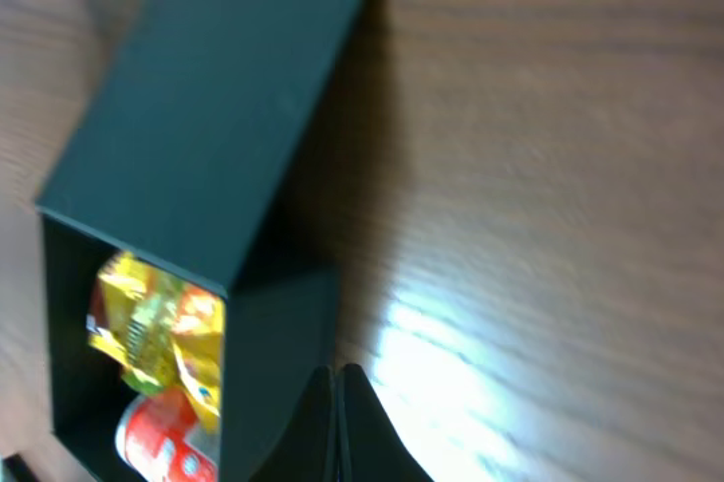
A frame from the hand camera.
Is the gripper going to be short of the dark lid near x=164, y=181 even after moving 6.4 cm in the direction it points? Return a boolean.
true
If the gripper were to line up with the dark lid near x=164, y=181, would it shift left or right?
left
